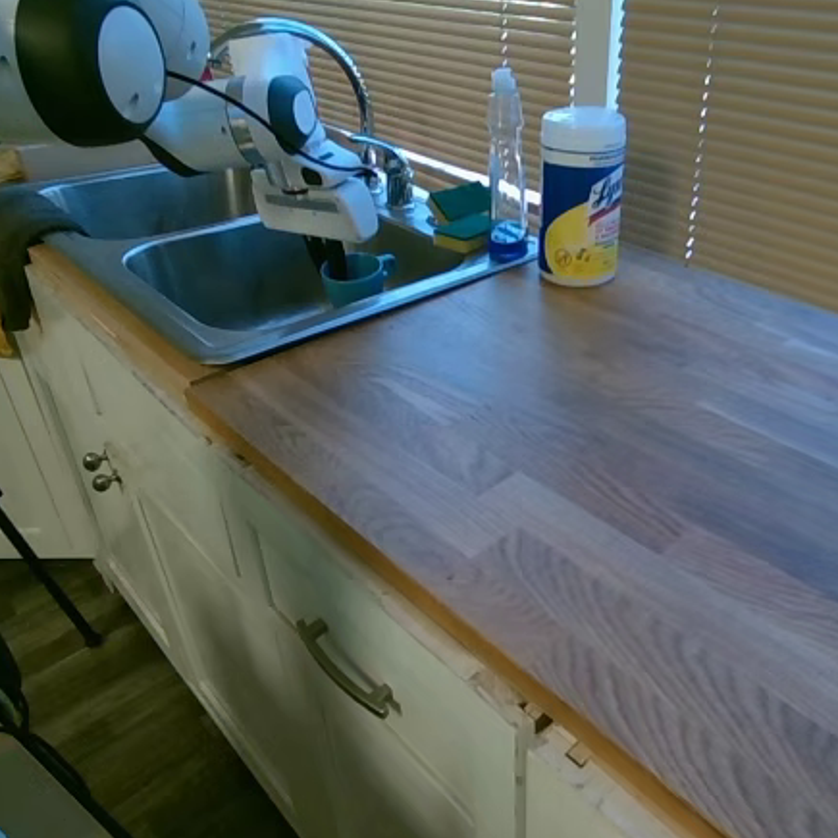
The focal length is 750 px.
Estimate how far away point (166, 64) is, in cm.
59.9
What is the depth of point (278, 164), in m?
0.928
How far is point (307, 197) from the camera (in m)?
0.975
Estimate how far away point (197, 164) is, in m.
0.846
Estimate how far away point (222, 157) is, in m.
0.837
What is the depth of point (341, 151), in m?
0.947
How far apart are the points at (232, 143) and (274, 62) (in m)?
0.107
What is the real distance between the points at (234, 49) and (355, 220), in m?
0.229
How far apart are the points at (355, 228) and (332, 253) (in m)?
0.093
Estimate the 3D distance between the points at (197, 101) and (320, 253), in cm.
26.8
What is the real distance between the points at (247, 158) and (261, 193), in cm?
18.2
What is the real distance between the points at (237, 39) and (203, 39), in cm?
25.6
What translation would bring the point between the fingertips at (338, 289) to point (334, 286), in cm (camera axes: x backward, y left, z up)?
1.7, 0.1, 0.3
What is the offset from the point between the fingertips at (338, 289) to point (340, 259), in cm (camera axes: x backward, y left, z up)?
3.4, -1.1, 3.8
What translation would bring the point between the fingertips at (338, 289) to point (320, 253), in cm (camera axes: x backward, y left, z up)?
4.0, 1.4, 4.5
